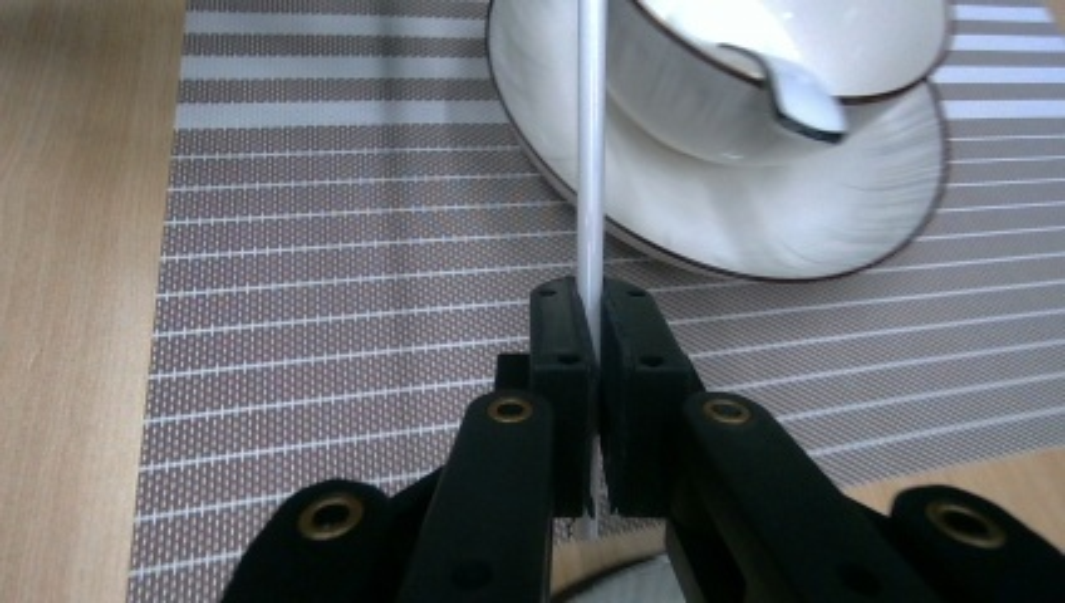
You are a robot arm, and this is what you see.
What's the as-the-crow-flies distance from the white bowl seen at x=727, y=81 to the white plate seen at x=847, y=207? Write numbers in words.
ten centimetres

